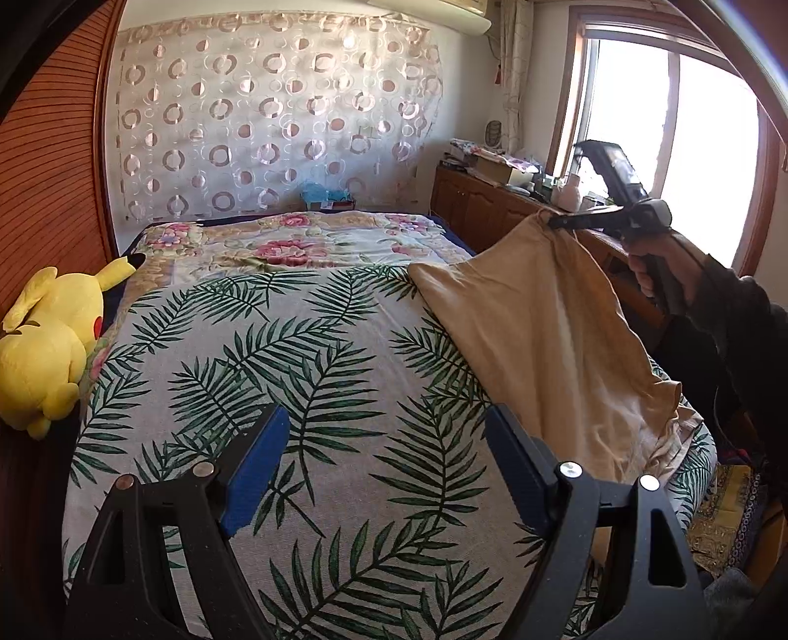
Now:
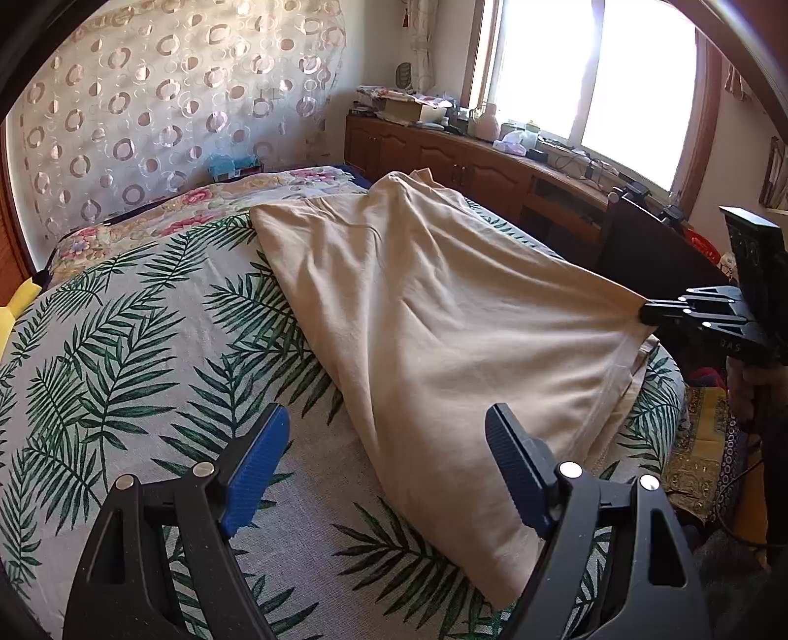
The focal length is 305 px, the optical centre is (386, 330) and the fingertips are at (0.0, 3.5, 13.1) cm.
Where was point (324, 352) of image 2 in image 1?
[508, 406]
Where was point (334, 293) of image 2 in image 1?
[507, 357]
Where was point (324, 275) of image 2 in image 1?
[493, 339]
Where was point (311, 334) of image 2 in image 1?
[493, 389]
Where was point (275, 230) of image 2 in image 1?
[440, 292]
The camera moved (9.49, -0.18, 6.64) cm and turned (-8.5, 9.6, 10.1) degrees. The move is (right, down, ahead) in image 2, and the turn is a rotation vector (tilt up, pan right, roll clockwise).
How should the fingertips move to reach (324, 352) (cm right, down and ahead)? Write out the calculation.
In image 1: (508, 406)
Lens distortion: too large to triangulate
Estimated depth ≈ 17.1 cm
Right of the camera = (x − centre x) × depth ÷ focal length = (324 − 386) × 17.1 ÷ 305 = -3.5 cm
Down from the camera = (y − centre y) × depth ÷ focal length = (352 − 330) × 17.1 ÷ 305 = 1.2 cm
From the fingertips = (right, down, depth) − fingertips = (-3.5, 1.2, 17.1) − (0.0, 3.5, 13.1) = (-3.5, -2.3, 4.0) cm
Would closing now pinch that exact spot? no
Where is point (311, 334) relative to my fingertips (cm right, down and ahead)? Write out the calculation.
In image 1: (493, 389)
Lens distortion: small
With the camera's turn undone = (493, 389) rotated by (8.5, -9.6, -10.1) degrees = (442, 328)
Shift in x = 442 − 311 = 131 px
Pixels from centre = 442 − 386 = 56 px
Depth = (focal length × move right − pixels from centre × move ahead) ÷ shift = (305 × 9.49 − 56 × 6.64) ÷ 131 = (2894.45 − 371.84) ÷ 131 = 2522.61 ÷ 131 = 19.3 cm
Right of the camera = (x − centre x) × depth ÷ focal length = (311 − 386) × 19.3 ÷ 305 = -4.7 cm
Down from the camera = (y − centre y) × depth ÷ focal length = (334 − 330) × 19.3 ÷ 305 = 0.3 cm
From the fingertips = (right, down, depth) − fingertips = (-4.7, 0.3, 19.3) − (0.0, 3.5, 13.1) = (-4.7, -3.2, 6.2) cm
Would closing now pinch that exact spot? no
